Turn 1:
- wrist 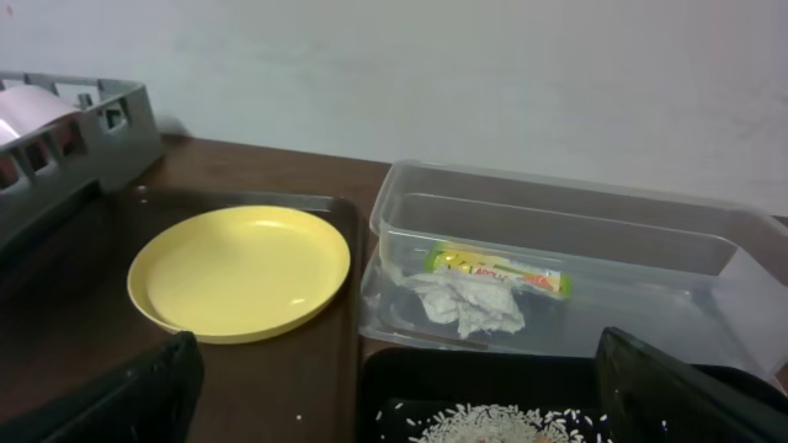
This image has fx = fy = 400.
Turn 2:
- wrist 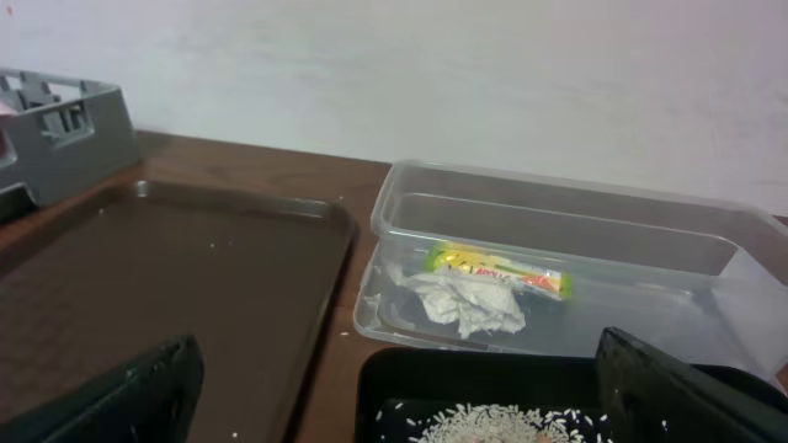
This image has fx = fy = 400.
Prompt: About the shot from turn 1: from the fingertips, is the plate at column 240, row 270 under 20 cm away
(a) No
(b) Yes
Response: (a)

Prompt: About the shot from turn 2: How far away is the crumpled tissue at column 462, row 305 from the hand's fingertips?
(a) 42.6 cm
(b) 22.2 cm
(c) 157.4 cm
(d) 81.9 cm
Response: (b)

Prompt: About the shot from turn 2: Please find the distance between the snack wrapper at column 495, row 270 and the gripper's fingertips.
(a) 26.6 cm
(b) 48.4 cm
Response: (a)

